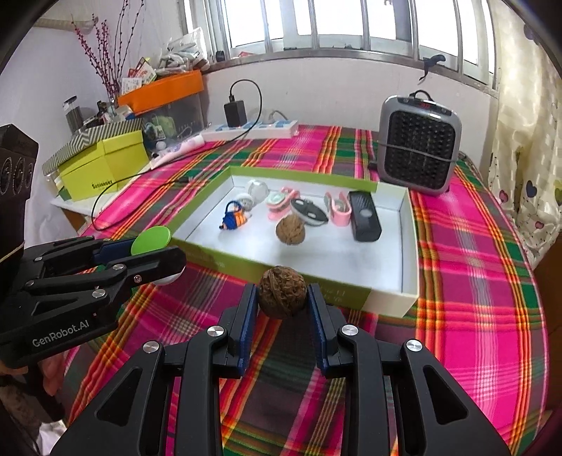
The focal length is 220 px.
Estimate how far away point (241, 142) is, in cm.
46.4
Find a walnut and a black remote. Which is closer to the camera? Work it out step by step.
Walnut: at (281, 292), depth ≈ 10.7 cm
Black remote: at (365, 225), depth ≈ 19.8 cm
Compare the depths: 10.7 < 19.8
Closer: walnut
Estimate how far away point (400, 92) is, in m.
0.414
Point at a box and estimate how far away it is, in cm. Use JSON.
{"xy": [114, 159], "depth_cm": 36.3}
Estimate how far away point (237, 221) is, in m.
0.240
